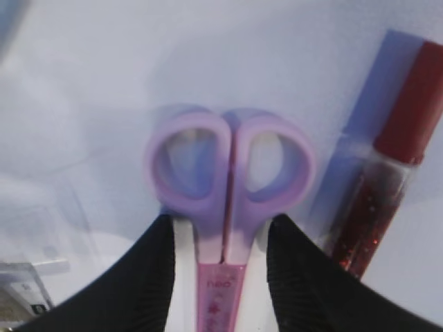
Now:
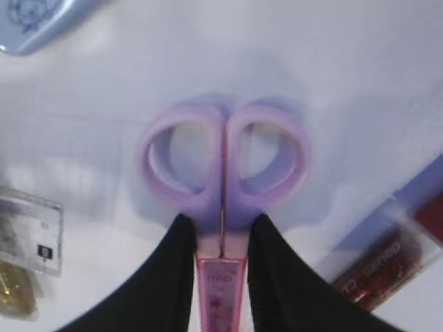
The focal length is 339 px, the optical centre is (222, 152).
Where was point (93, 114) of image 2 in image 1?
[30, 171]
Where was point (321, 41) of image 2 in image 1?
[194, 19]
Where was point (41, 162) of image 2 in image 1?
[11, 230]
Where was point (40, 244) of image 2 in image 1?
[32, 304]
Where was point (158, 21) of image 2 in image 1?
[39, 65]
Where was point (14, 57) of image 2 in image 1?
out of view
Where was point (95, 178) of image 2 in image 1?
[63, 226]
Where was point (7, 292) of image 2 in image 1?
out of view
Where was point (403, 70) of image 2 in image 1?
[288, 12]
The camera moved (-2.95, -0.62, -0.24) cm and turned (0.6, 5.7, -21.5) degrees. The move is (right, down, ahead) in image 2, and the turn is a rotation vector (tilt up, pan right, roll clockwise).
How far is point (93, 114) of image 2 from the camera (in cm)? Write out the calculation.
Match in image 1: (30, 171)
Lens distortion: small
Without the rotation = (30, 171) rotated by (-0.6, -5.7, 21.5) degrees = (-10, 93)
Parallax in x = -10 - 93 = -103 px
Pixels from centre = -10 - 222 = -232 px
Depth = (focal length · move right - pixels from centre · move ahead) / parallax = (339 · (-2.95) - (-232) · (-0.24)) / (-103) = (-1000.05 - 55.68) / (-103) = -1055.73 / (-103) = 10.2 cm
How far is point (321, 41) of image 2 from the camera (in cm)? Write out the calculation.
Match in image 1: (194, 19)
Lens distortion: small
Without the rotation = (194, 19) rotated by (-0.6, -5.7, 21.5) degrees = (211, 15)
Parallax in x = 211 - 321 = -110 px
Pixels from centre = 211 - 222 = -11 px
Depth = (focal length · move right - pixels from centre · move ahead) / parallax = (339 · (-2.95) - (-11) · (-0.24)) / (-110) = (-1000.05 - 2.64) / (-110) = -1002.69 / (-110) = 9.1 cm
